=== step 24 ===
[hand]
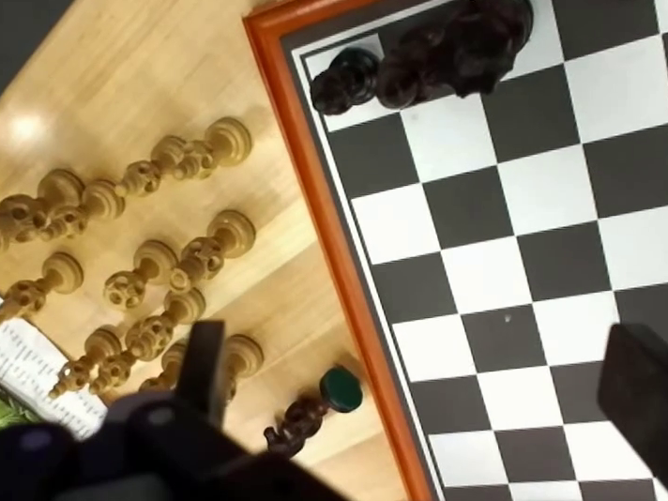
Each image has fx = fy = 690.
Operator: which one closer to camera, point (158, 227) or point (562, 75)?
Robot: point (562, 75)
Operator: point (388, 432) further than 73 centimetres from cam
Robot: no
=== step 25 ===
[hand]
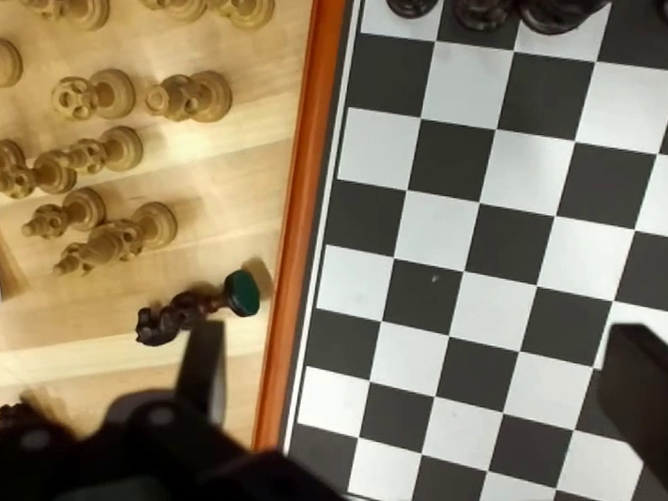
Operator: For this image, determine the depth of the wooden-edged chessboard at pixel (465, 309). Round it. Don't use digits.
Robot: forty centimetres
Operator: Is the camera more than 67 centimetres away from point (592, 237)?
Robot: no
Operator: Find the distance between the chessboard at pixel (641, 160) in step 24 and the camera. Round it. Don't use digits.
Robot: thirty-three centimetres
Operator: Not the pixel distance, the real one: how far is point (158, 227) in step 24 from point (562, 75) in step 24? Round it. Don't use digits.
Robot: twenty-six centimetres
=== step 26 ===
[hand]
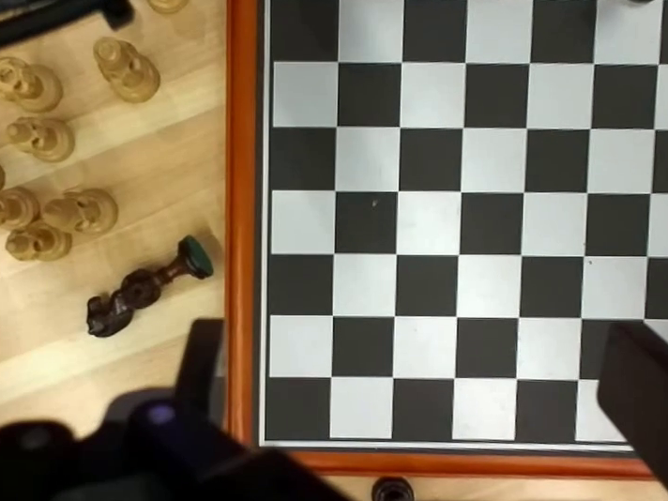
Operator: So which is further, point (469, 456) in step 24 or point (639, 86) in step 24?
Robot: point (469, 456) in step 24
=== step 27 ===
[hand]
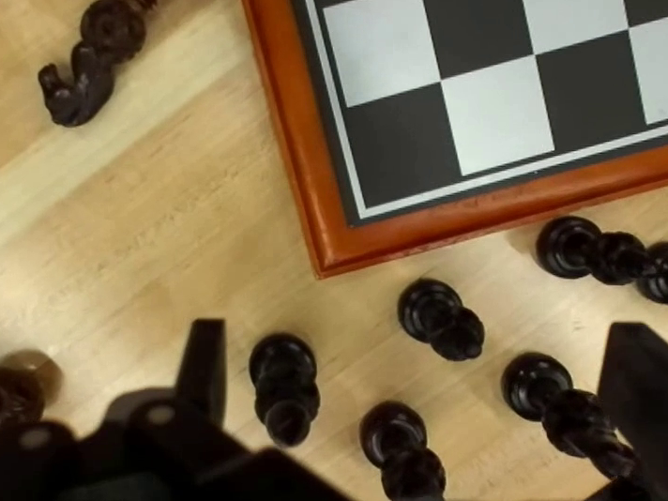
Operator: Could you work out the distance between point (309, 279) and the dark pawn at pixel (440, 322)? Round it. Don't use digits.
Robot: seven centimetres
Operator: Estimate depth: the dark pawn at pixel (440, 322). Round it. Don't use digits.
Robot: twenty-seven centimetres
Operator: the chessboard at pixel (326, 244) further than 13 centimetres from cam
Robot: yes
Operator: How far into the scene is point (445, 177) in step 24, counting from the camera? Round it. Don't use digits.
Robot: thirty-six centimetres
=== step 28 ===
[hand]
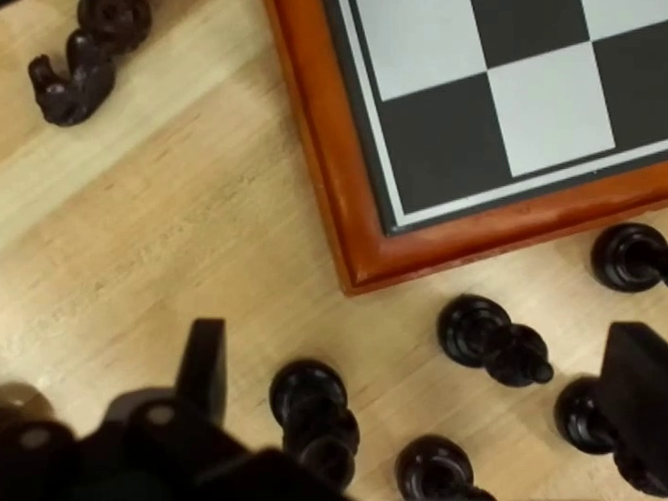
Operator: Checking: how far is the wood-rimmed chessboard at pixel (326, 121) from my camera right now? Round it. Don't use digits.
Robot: twenty-five centimetres
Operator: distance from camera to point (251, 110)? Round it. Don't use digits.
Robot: twenty-seven centimetres
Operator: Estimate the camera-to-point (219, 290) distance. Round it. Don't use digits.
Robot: twenty-seven centimetres
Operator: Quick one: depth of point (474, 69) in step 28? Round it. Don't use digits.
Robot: twenty-five centimetres
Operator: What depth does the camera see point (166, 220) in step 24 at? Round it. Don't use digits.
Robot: forty-four centimetres
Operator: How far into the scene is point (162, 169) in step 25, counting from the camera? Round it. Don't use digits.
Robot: forty-three centimetres
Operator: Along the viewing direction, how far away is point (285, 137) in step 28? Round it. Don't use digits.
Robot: twenty-seven centimetres
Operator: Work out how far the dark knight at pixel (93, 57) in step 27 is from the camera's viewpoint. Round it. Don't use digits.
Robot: twenty-seven centimetres
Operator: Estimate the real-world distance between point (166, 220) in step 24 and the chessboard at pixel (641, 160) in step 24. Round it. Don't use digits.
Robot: twenty-eight centimetres
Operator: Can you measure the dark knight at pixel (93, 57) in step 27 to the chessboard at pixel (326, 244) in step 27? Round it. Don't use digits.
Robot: twelve centimetres
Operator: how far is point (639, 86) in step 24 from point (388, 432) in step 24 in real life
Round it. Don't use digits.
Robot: twenty-five centimetres
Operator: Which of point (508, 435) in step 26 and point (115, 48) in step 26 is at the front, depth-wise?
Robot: point (115, 48) in step 26
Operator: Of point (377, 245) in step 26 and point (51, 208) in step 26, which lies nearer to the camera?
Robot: point (51, 208) in step 26
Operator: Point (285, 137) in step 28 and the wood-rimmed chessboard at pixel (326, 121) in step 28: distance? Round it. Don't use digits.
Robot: two centimetres
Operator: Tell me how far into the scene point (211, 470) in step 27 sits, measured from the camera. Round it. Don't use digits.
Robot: nine centimetres
